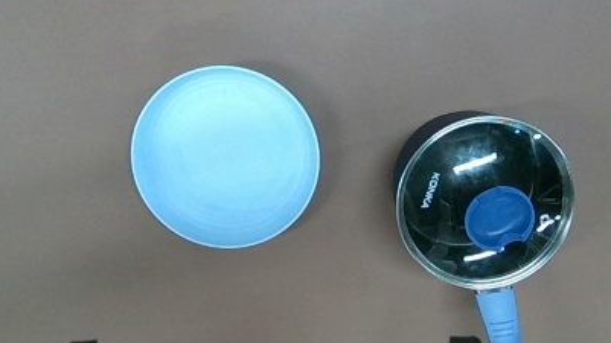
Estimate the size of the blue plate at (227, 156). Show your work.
Physical size ≈ 20.1 cm
Edges: (131, 157), (320, 157)
Size in the image = 320 − 131 = 189 px
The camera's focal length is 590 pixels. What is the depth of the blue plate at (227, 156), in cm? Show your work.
Depth = focal length × physical size ÷ size in the image = 590 × 20.1 ÷ 189 = 62.7 cm
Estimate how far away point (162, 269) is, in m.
0.670
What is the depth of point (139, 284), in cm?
67.3
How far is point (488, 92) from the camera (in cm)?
63.1
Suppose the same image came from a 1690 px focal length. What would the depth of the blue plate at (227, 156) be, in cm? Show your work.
Depth = focal length × physical size ÷ size in the image = 1690 × 20.1 ÷ 189 = 179.7 cm
